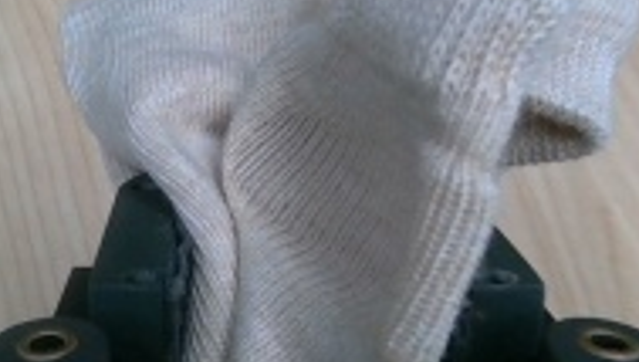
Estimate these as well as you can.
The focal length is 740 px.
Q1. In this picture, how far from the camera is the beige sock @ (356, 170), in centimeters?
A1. Approximately 8.1 centimeters.

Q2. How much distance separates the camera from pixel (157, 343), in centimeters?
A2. Somewhere near 7.5 centimeters.

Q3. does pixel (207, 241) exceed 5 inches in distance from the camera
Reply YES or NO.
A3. NO

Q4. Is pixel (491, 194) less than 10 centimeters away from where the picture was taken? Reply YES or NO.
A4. YES

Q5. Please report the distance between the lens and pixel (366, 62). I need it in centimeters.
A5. Somewhere near 7.9 centimeters.

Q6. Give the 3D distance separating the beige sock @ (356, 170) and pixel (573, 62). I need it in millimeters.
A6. Close to 25 millimeters.

